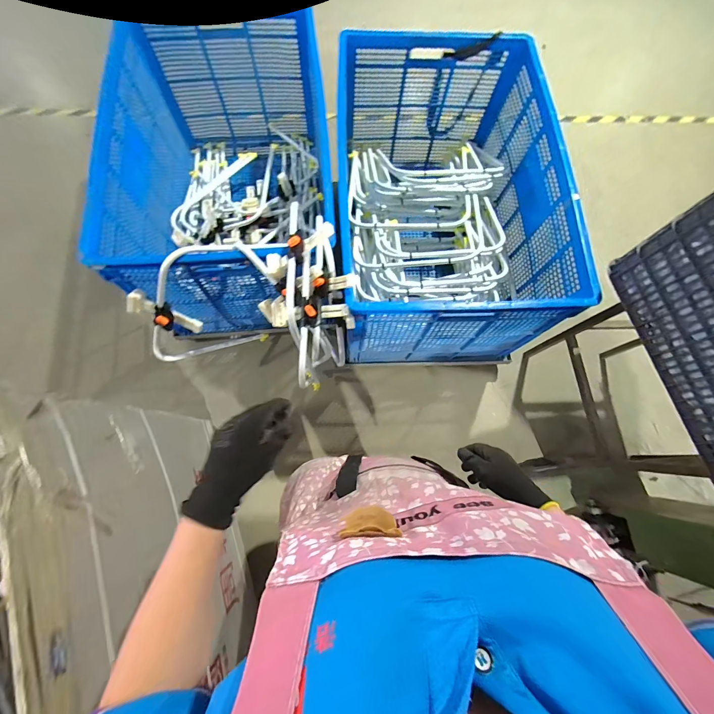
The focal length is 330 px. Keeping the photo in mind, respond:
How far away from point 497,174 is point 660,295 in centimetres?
73.3

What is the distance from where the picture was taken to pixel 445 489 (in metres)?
0.33

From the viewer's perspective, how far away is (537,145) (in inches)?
45.02

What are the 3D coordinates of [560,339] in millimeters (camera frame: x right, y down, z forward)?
(817, -72, 1316)

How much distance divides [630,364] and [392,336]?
1288mm

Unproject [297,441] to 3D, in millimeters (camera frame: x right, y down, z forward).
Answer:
(-250, 357, 1381)

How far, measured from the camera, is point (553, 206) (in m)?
1.08

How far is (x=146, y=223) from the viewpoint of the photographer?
3.995ft

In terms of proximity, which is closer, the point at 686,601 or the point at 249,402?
the point at 686,601

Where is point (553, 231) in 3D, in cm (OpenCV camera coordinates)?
(64.6, -41.2, 107.5)

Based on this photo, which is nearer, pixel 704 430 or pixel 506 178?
pixel 704 430

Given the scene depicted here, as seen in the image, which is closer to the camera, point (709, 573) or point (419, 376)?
point (709, 573)

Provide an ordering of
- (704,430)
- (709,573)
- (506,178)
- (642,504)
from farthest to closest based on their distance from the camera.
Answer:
(506,178) > (642,504) > (709,573) > (704,430)

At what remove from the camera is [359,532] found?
255mm

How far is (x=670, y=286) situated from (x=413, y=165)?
1331 mm

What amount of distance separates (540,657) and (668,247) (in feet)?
3.03

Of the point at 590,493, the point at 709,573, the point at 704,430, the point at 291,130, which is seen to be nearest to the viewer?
the point at 704,430

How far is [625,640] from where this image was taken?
17.2cm

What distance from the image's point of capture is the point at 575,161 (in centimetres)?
204.0

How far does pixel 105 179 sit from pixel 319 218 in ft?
2.19

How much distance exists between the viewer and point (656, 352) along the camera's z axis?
825 mm

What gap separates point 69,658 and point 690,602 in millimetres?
1457

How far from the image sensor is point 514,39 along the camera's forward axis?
114.8 cm
